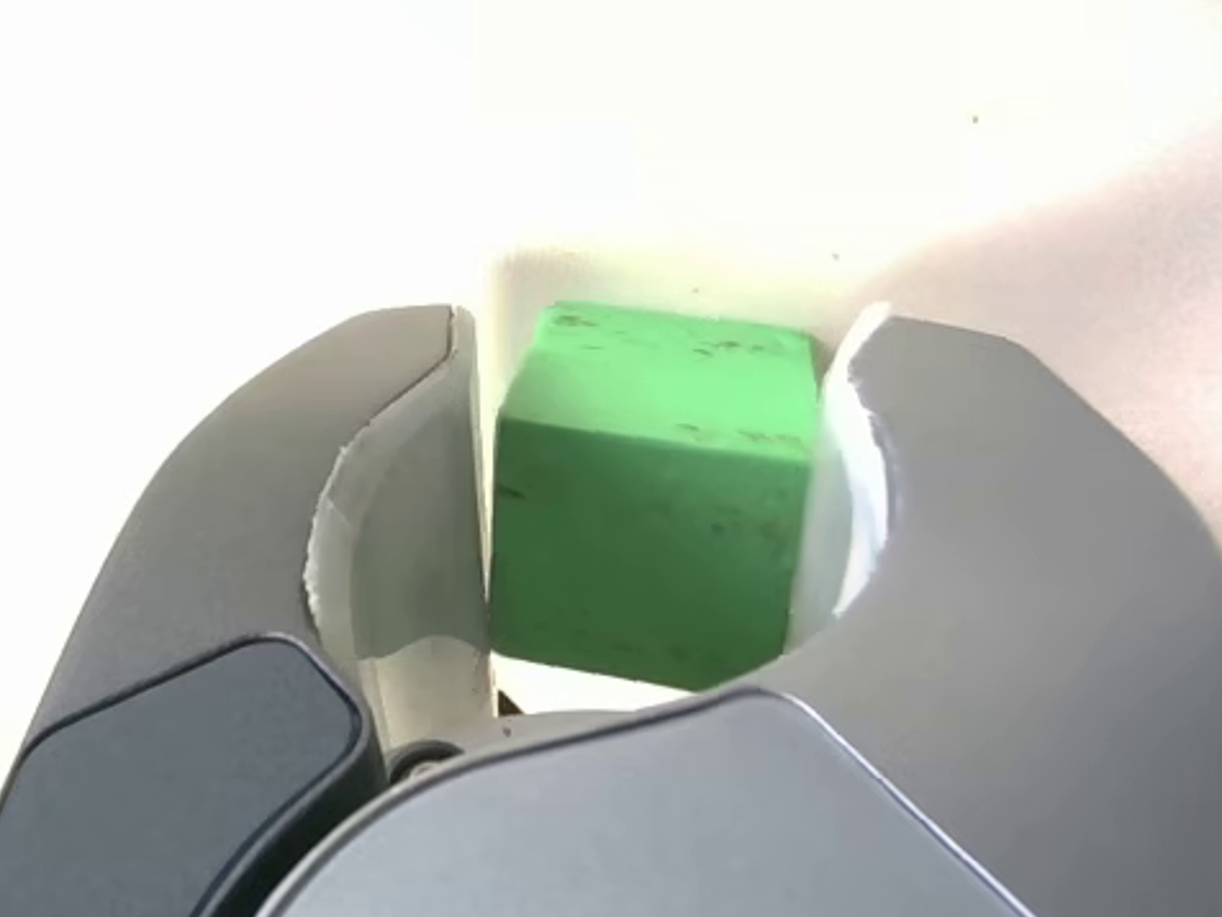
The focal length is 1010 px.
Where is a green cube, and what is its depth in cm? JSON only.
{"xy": [653, 489], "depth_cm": 12.0}
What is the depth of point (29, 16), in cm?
15.6
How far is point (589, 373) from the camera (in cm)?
13.1
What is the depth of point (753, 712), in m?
0.061
